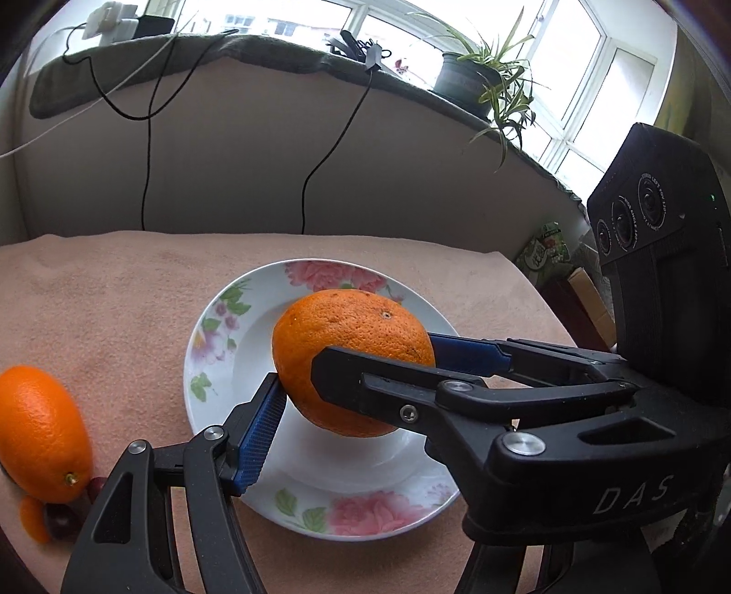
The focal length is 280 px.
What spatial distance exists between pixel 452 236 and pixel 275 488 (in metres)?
0.586

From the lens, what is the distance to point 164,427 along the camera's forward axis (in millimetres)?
113

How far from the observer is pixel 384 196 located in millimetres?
434

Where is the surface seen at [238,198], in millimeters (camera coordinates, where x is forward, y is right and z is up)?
(339, -166, 143)

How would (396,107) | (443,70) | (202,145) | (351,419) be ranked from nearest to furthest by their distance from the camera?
(351,419) → (202,145) → (396,107) → (443,70)

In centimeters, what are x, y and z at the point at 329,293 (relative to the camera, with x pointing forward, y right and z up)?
(11.6, -1.3, 0.4)

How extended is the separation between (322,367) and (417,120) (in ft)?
1.344

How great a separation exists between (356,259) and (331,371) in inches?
7.86

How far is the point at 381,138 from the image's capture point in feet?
1.165

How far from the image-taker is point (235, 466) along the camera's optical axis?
2.50 inches

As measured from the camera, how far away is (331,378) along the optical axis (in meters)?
0.085

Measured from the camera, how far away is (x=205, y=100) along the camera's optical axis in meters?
0.226

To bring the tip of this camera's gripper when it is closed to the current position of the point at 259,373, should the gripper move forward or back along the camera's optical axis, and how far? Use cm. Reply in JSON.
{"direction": "forward", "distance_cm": 1.9}

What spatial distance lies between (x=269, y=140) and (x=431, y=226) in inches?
13.77

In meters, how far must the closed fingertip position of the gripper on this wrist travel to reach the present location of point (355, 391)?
0.050

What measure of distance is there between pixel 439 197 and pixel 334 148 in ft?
0.817

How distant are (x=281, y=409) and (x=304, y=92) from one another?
0.347 m

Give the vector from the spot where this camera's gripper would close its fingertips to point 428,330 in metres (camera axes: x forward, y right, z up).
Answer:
(0.071, 0.050, 0.016)

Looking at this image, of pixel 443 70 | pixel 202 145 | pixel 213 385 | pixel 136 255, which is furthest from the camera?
pixel 443 70

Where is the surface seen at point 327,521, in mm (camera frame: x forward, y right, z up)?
(91, -14, -91)

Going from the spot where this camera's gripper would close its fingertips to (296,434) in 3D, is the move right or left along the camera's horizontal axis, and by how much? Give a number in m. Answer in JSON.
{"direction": "left", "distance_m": 0.033}

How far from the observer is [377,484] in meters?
0.121

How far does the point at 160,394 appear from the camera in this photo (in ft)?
0.403

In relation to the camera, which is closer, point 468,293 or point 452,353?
point 452,353

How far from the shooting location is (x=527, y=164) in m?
0.489

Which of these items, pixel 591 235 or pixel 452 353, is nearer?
pixel 452 353

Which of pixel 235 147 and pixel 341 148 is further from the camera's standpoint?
pixel 341 148
